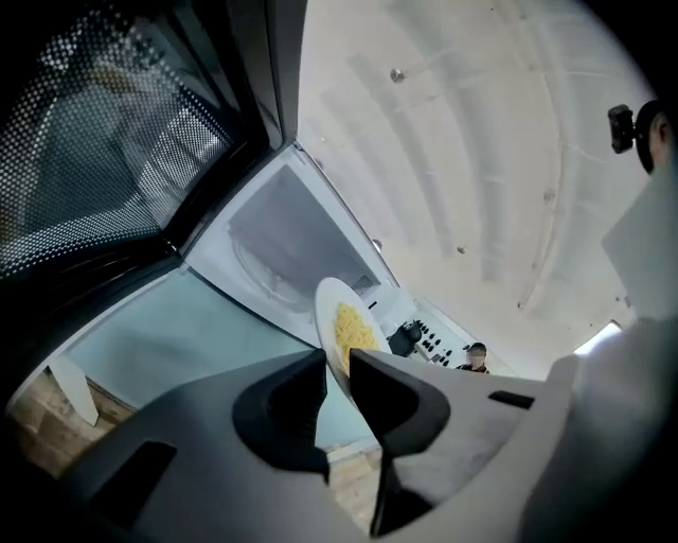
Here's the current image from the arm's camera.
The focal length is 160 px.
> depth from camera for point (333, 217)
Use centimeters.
Roughly 24.2 cm from the viewpoint.
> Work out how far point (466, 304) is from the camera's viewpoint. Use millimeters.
It's roughly 3680 mm from the lens.
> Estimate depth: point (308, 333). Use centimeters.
Depth: 33.1 cm.
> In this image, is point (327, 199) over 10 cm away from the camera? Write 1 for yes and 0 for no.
1
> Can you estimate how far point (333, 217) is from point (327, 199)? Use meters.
0.029 m
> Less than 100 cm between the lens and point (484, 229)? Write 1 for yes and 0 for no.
0
